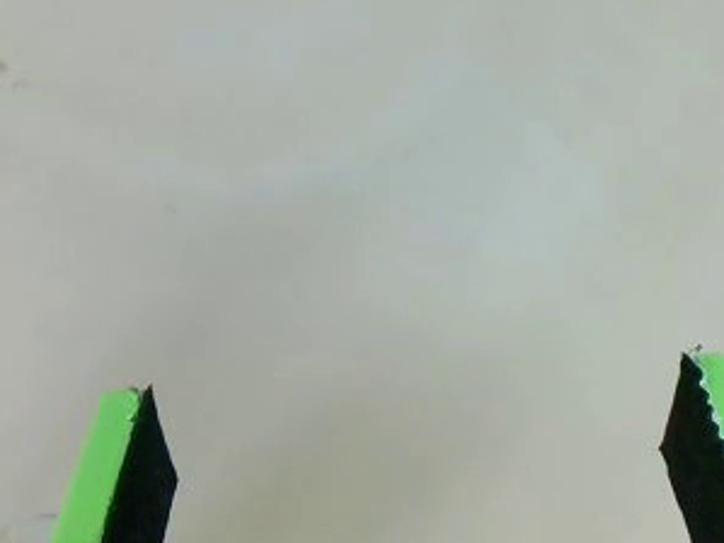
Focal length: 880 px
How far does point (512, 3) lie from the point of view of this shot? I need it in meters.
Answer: ~0.362 meters.
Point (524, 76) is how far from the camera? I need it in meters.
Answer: ~0.364 meters.
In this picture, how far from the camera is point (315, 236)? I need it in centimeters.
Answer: ~35.9 centimeters.
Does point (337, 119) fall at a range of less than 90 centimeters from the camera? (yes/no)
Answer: Yes.
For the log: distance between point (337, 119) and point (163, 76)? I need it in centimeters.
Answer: ~7.5 centimeters.
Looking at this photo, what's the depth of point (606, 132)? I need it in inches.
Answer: ~14.5 inches.
